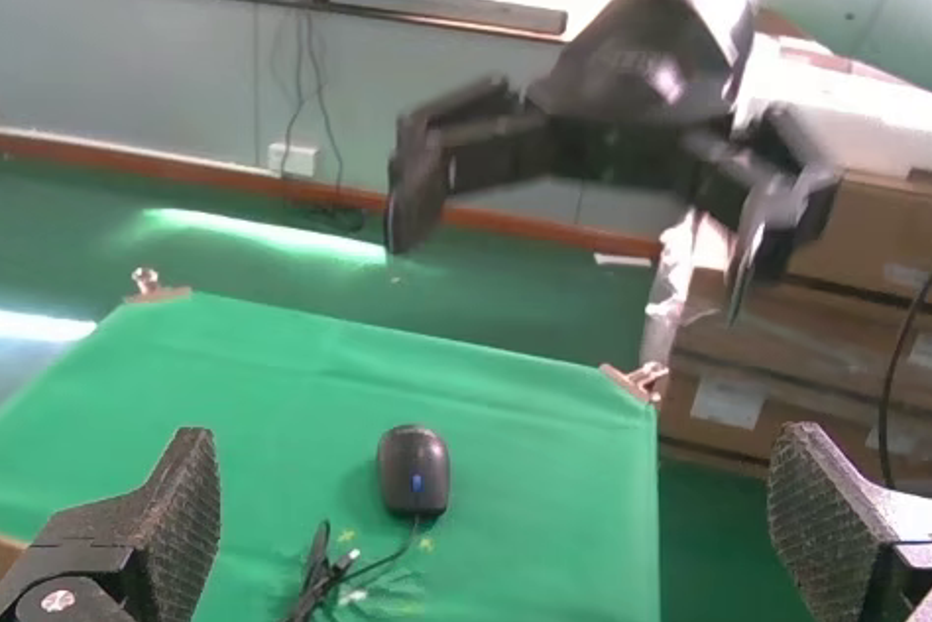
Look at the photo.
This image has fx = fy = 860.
Judging by the image, how wide do you think the mouse at (415, 467) is?
=> 4.6 cm
How far is the mouse at (415, 467) from me, looking through this camera?
=> 54.7 cm
